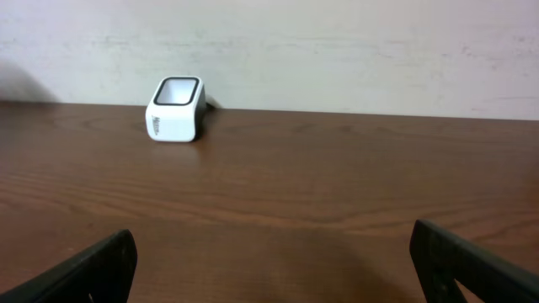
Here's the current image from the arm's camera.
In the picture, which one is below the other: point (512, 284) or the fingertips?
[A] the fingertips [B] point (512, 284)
[B]
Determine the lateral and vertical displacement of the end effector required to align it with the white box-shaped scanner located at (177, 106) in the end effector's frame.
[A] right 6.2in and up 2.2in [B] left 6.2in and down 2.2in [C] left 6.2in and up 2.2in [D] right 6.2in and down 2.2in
[B]
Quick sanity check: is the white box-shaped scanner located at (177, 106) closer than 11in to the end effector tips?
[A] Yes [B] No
[B]
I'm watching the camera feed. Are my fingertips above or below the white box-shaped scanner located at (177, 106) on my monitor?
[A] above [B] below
[B]
